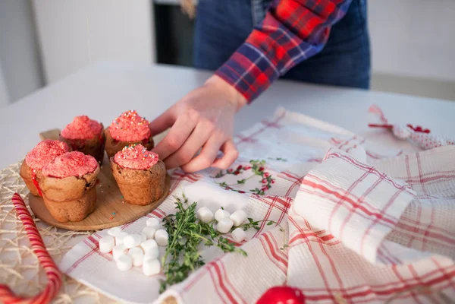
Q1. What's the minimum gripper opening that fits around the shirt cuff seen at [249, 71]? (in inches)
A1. 3.2

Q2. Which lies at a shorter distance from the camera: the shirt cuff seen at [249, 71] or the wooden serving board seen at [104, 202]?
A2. wooden serving board

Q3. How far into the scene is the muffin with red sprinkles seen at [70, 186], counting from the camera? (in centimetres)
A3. 71.5

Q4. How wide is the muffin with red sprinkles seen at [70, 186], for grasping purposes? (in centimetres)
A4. 6.5

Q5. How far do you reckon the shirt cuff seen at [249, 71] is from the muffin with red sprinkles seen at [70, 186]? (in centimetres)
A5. 35.2

